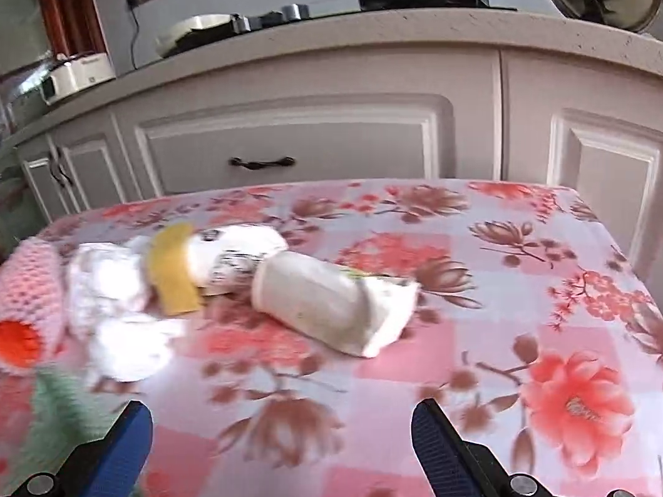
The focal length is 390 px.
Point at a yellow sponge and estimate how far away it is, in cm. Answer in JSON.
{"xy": [166, 256], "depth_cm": 25.8}
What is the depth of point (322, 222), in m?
0.363
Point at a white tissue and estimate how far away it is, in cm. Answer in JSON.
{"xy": [357, 313], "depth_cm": 20.4}
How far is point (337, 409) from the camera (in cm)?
19.6
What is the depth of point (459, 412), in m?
0.177
